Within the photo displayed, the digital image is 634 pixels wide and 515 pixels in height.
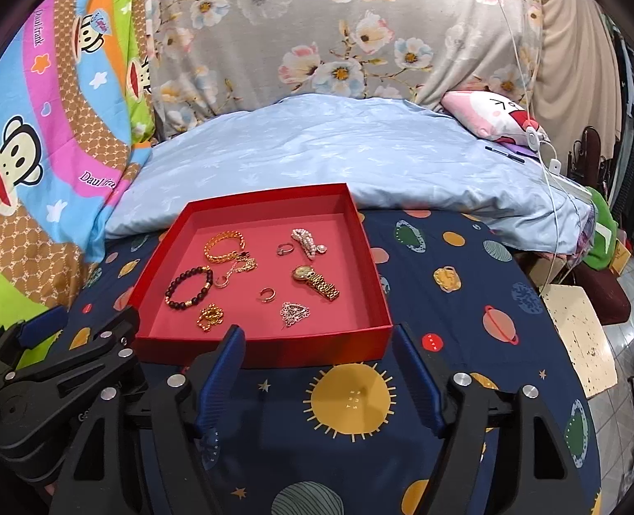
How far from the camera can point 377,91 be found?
91.1 cm

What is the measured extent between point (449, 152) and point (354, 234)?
1.402 feet

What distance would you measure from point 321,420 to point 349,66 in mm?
1129

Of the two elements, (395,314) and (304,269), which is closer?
(395,314)

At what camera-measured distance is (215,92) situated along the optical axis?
869 mm

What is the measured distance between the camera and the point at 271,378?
0.189 meters

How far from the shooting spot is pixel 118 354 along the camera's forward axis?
0.244ft

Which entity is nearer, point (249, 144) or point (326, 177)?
point (326, 177)

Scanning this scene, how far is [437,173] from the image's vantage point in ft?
1.348

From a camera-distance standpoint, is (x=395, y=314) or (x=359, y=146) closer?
(x=395, y=314)

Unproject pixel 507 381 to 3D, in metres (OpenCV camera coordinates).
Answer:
(0.168, 0.108, 0.159)

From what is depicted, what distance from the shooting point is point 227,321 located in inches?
9.34

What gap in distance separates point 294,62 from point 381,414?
112.2 cm

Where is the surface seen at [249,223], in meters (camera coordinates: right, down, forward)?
(-0.099, -0.050, 0.366)

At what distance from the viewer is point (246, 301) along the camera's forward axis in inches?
10.08

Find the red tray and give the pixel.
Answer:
[370,251]

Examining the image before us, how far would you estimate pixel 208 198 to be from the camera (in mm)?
346

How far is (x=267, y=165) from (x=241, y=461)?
1.510 feet
